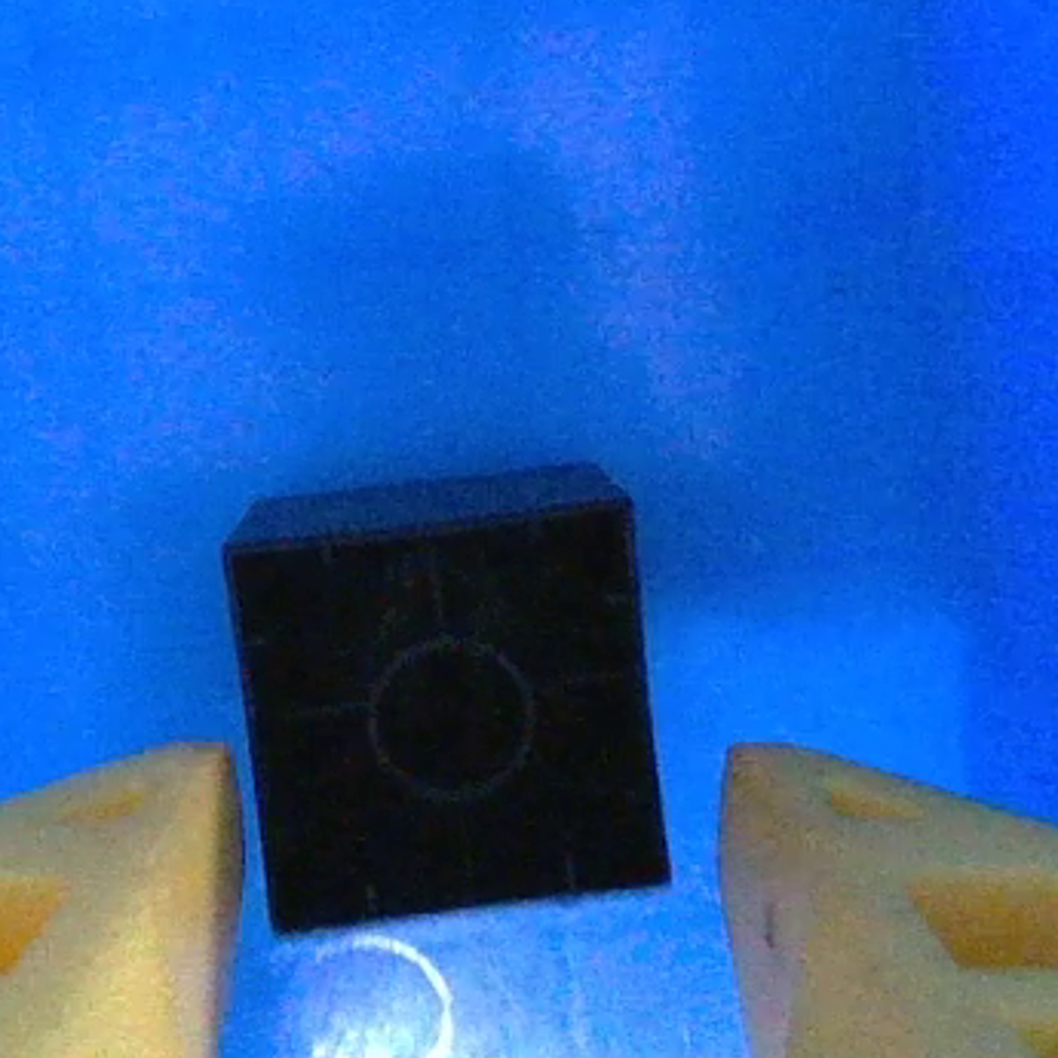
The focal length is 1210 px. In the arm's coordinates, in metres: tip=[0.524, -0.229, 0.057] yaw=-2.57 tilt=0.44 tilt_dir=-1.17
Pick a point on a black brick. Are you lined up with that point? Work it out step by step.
Black brick: at (440, 685)
Going straight down, the gripper lands at: (480, 809)
Offset right in the image ≈ -0.003 m
Offset up in the image ≈ 0.009 m
Image right, in the arm's axes = (cos(yaw), sin(yaw)) = (cos(-2.57), sin(-2.57)) = (-0.841, -0.541)
Image up, in the arm's axes = (-sin(yaw), cos(yaw)) = (0.541, -0.841)
Move = offset right * image right + offset up * image up = -0.003 * (-0.841, -0.541) + 0.009 * (0.541, -0.841) = (0.007, -0.006) m
Target = tip + move = (0.524, -0.229) + (0.007, -0.006) = (0.531, -0.235) m
Length of the move = sqrt(0.007^2 + (-0.006)^2) = 0.009 m
Lined up (within 0.02 m)? 0.009 < 0.02, so yes
